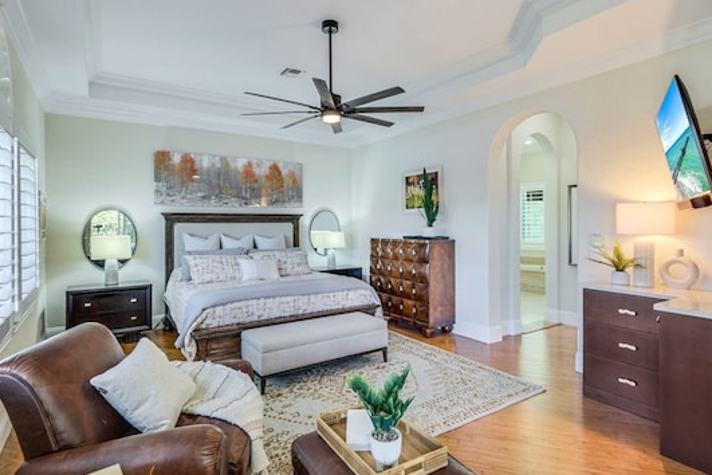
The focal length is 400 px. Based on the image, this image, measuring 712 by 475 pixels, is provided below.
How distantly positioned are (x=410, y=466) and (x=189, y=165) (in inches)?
198

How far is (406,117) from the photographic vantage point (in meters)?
5.47

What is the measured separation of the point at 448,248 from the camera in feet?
16.4

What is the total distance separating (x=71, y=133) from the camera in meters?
4.68

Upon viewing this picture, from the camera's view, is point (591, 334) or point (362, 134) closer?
point (591, 334)

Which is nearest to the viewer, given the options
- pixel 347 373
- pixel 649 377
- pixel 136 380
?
pixel 136 380

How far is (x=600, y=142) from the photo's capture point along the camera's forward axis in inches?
139

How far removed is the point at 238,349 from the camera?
12.1ft

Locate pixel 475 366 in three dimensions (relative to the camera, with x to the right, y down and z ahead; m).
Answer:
(1.13, 1.23, 3.80)

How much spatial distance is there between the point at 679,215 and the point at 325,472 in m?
3.22

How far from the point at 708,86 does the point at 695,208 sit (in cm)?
89

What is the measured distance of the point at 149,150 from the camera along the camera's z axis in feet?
17.0

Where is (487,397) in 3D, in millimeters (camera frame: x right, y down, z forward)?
(1031, 1258, 3149)

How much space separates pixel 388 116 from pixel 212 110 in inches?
94.1

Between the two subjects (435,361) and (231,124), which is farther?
(231,124)

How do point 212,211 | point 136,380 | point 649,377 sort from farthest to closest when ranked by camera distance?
point 212,211
point 649,377
point 136,380

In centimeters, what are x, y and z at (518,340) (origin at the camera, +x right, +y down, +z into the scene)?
(190, 120, 469)

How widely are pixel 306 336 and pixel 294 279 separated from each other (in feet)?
4.28

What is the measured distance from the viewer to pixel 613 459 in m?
2.38

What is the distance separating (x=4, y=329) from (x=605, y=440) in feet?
12.5

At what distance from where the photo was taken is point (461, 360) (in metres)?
3.99

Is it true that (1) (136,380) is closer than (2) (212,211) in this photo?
Yes

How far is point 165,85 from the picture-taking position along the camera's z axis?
461 cm
